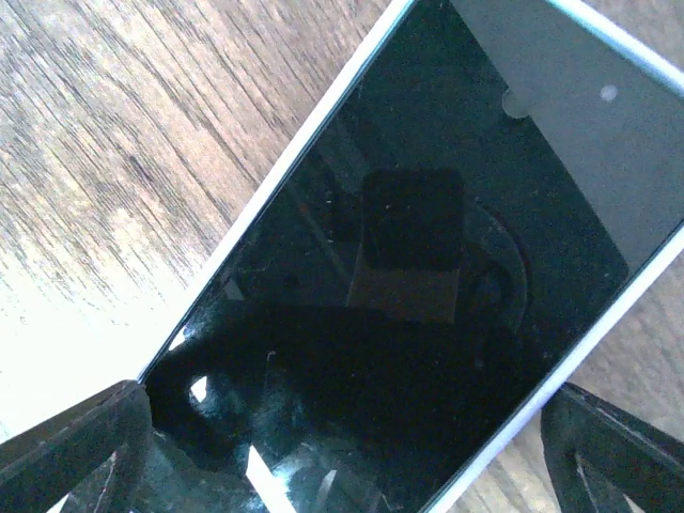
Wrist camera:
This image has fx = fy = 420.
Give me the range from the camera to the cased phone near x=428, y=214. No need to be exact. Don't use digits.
nine centimetres
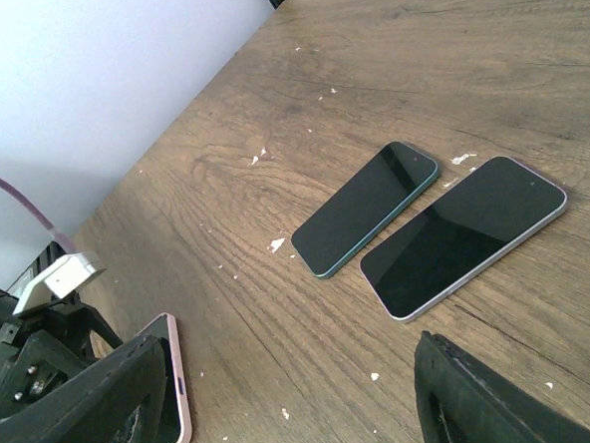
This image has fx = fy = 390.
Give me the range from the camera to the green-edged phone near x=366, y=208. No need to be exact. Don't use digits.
thirty-six centimetres
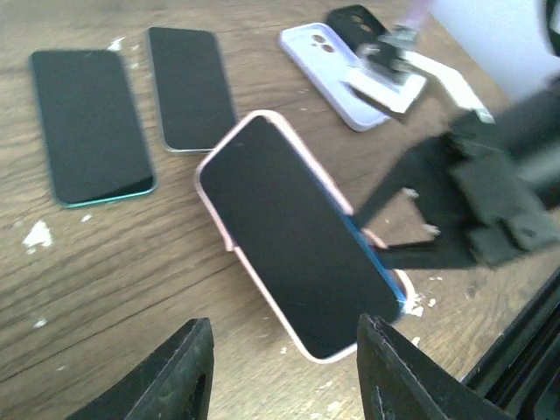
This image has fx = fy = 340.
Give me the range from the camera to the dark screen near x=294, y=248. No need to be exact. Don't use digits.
twenty-one centimetres
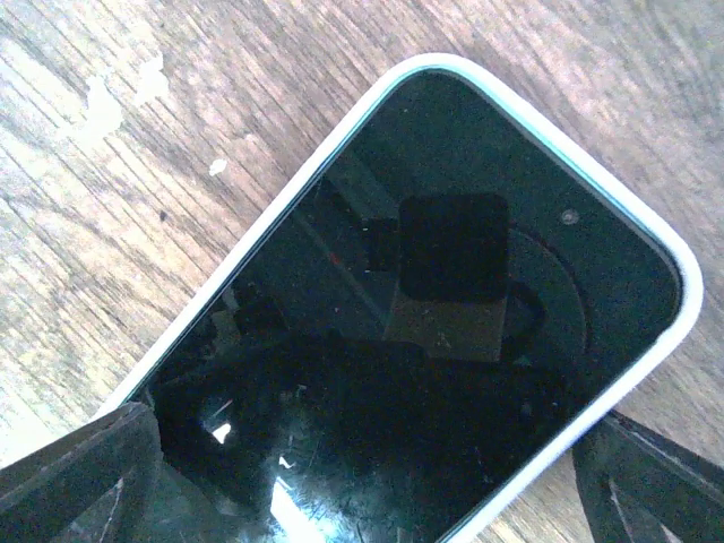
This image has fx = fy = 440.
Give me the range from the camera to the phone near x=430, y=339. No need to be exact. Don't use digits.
nine centimetres
